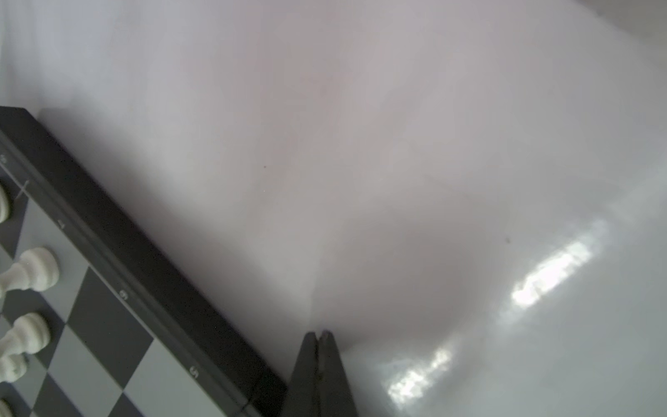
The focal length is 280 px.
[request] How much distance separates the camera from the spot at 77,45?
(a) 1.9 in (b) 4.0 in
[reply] (b) 4.0 in
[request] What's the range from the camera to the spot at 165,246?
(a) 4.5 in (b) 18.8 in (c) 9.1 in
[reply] (a) 4.5 in
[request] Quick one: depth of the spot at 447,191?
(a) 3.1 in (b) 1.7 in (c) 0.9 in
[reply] (a) 3.1 in
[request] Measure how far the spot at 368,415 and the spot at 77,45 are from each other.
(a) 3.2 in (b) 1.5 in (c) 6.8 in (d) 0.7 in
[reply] (c) 6.8 in
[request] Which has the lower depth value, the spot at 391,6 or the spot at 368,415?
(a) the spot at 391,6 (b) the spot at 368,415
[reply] (a) the spot at 391,6
